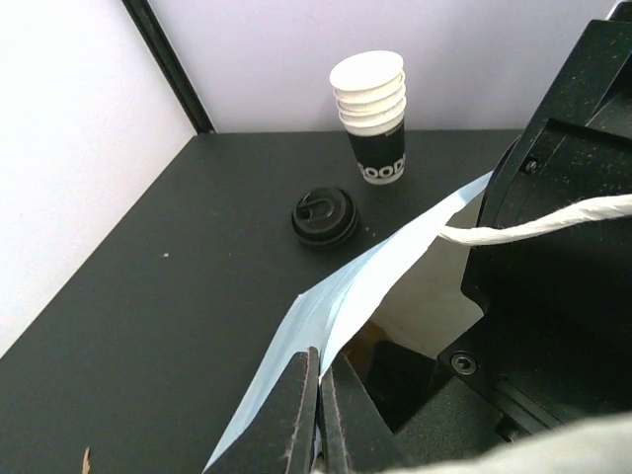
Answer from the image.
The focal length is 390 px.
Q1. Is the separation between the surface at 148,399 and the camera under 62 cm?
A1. yes

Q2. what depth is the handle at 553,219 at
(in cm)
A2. 9.2 cm

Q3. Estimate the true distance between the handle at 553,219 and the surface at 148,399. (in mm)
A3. 456 mm

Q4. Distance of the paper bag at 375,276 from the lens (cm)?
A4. 10.5 cm

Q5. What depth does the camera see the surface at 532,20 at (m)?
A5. 0.505 m

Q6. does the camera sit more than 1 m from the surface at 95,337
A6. no

